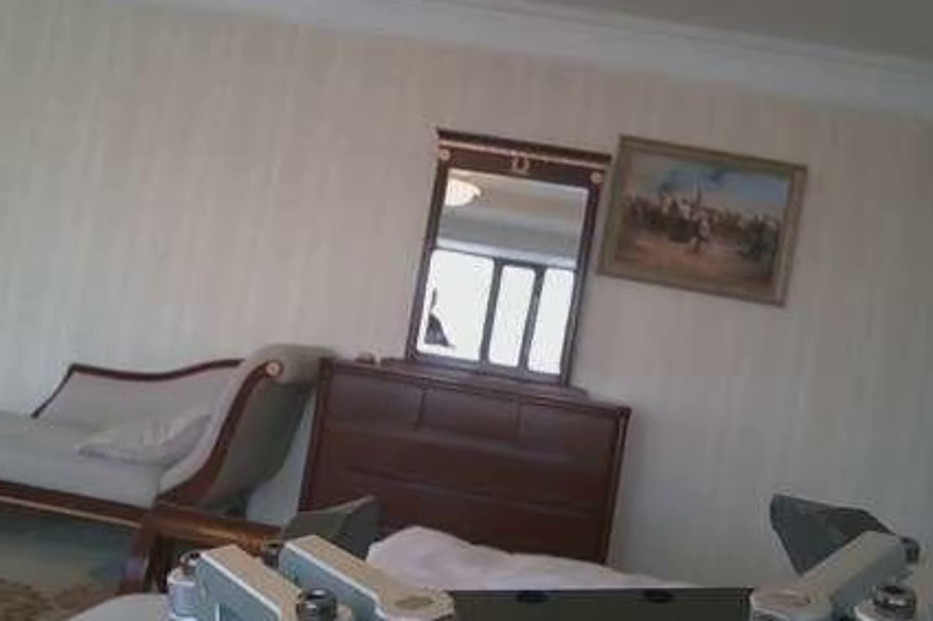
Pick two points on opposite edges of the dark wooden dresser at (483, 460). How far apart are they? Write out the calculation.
True size ≈ 113.0 cm
Edge pixels: (315, 433), (616, 482)
Size in pixels = √((616 − 315)² + (482 − 433)²) = 305 px
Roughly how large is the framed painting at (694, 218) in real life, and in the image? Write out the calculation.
True size ≈ 80.4 cm
Edge pixels: (608, 204), (794, 236)
Size in pixels = √((794 − 608)² + (236 − 204)²) = 189 px
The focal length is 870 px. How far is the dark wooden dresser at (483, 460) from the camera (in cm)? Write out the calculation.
Depth = focal length × true size / size in pixels = 870 × 113.0 / 305 = 322.3 cm
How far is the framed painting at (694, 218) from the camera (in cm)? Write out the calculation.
Depth = focal length × true size / size in pixels = 870 × 80.4 / 189 = 370.1 cm
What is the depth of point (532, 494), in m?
3.186
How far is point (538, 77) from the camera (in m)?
3.754
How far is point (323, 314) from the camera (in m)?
3.722
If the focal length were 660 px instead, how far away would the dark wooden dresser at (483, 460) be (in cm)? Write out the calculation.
Depth = focal length × true size / size in pixels = 660 × 113.0 / 305 = 244.5 cm
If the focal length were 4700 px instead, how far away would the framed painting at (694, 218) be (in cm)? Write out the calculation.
Depth = focal length × true size / size in pixels = 4700 × 80.4 / 189 = 1999.4 cm
